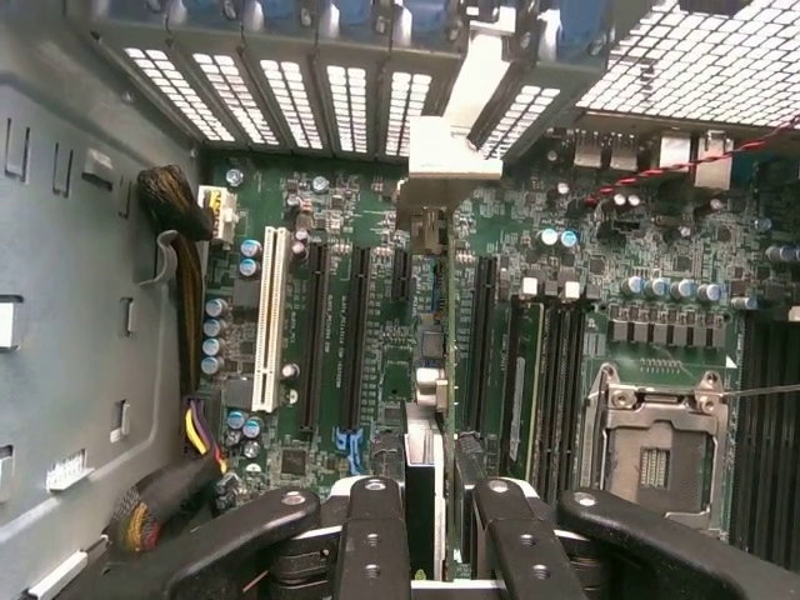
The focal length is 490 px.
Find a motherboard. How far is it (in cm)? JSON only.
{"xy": [568, 331], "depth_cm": 24.5}
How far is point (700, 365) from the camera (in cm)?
25.2
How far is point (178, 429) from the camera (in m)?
0.232
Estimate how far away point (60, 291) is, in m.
0.141
